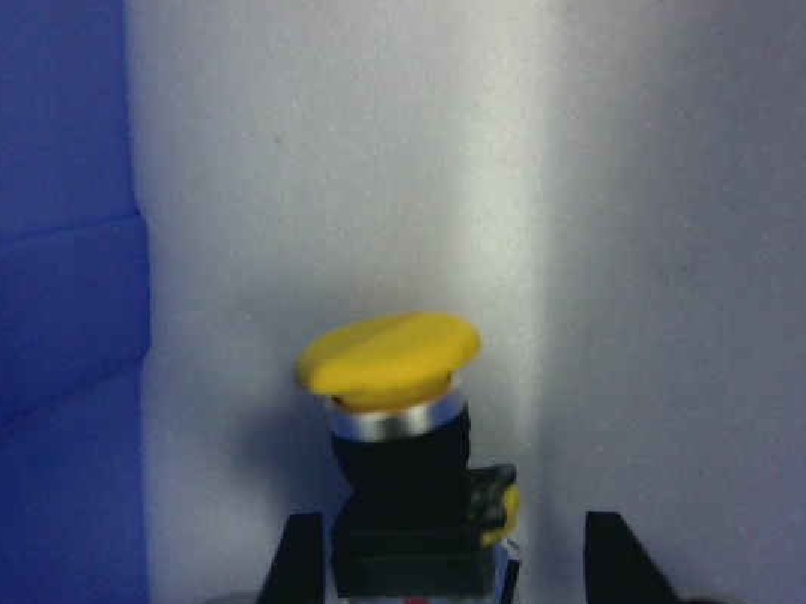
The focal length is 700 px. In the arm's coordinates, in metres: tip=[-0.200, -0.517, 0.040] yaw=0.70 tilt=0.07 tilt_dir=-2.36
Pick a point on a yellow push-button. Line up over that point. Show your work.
Yellow push-button: at (396, 359)
Where the gripper would land: (453, 550)
Gap right in the picture ~ -0.011 m
Gap up in the picture ~ 0.048 m
Picture right, in the arm's axes = (cos(yaw), sin(yaw)) = (cos(0.70), sin(0.70)) = (0.765, 0.644)
Picture up, in the arm's axes = (-sin(yaw), cos(yaw)) = (-0.644, 0.765)
Move = gap right * picture right + gap up * picture up = -0.011 * (0.765, 0.644) + 0.048 * (-0.644, 0.765) = (-0.039, 0.030) m
New position = tip + move = (-0.200, -0.517) + (-0.039, 0.030) = (-0.239, -0.487) m
Distance to move = sqrt((-0.039)**2 + 0.030**2) = 0.049 m
Lined up already (within 0.02 m)? 0.049 >= 0.02, so no
